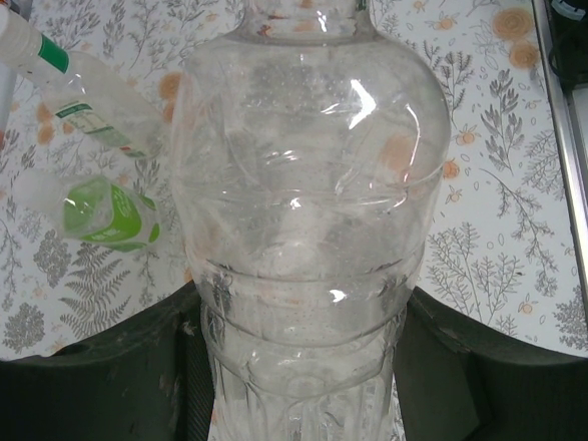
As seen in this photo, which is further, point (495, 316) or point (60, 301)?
point (60, 301)

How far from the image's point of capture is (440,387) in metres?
0.08

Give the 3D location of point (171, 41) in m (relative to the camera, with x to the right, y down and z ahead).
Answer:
(-0.165, -0.242, 0.535)

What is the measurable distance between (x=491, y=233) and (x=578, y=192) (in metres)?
0.08

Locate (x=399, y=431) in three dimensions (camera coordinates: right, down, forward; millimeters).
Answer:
(93, 186, 340)

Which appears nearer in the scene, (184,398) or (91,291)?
(184,398)

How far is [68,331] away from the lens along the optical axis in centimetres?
46.2

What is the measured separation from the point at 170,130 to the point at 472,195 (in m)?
0.36

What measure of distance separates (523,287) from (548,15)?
282 mm

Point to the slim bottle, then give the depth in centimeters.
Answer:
(94,111), 39.5 centimeters

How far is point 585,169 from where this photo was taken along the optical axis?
35.3 centimetres

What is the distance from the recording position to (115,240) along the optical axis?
1.286ft

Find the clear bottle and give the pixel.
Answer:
(305,186)

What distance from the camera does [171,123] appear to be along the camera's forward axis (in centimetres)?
49.0

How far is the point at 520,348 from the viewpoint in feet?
0.24

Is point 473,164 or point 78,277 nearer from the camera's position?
point 473,164

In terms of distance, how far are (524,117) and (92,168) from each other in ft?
1.67

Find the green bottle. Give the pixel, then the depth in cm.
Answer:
(109, 214), 36.5 cm

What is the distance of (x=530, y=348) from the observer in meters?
0.07

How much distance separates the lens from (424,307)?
10.1 cm
